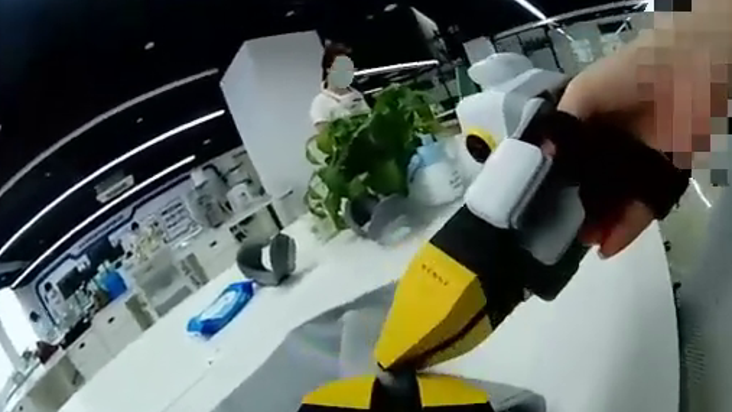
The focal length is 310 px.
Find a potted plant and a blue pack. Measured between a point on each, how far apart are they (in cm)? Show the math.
Potted plant: at (361, 153), depth ≈ 63.2 cm
Blue pack: at (236, 295), depth ≈ 59.5 cm
Gap in the image plane ≈ 41.7 cm
Depth gap = 63.2 - 59.5 = 3.7 cm
Total distance = √(gap in the image plane² + depth gap²) = √(41.7² + 3.7²) = 41.9 cm
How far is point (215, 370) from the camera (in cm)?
38.2
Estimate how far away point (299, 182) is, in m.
3.233
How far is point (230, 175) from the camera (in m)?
5.340
